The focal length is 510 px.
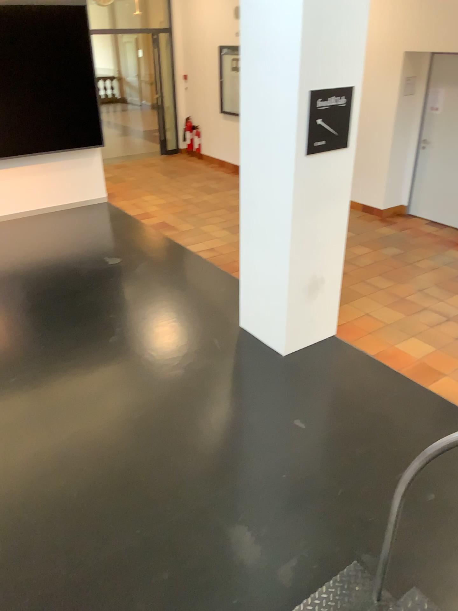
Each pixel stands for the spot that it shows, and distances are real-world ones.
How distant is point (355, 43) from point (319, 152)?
71cm

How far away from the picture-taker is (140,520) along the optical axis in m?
2.72

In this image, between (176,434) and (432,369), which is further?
(432,369)

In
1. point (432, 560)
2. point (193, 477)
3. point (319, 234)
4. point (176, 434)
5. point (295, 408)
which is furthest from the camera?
point (319, 234)

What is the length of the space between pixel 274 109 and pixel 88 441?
251 centimetres

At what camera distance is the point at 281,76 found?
10.7ft

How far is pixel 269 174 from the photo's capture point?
366cm

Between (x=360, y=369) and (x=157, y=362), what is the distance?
159 centimetres

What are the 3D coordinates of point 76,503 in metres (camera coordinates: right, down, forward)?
(-0.84, 1.14, 2.82)

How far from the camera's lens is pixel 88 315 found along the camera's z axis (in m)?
4.69

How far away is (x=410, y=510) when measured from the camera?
2.80 meters

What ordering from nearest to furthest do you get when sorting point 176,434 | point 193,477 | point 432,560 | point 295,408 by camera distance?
1. point 432,560
2. point 193,477
3. point 176,434
4. point 295,408

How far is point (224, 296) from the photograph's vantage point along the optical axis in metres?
4.99

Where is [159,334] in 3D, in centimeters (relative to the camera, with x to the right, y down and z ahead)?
(-59, 31, 442)

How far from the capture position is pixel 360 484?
2920 mm

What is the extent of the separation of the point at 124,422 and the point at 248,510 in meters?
1.08

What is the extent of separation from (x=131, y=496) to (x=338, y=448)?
1288 millimetres

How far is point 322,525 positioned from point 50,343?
2.68 m

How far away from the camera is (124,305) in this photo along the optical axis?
485cm

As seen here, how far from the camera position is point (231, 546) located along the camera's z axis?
2576 mm

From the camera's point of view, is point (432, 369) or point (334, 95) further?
point (432, 369)

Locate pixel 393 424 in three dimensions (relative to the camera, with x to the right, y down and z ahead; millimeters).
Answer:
(1093, 831, 3350)
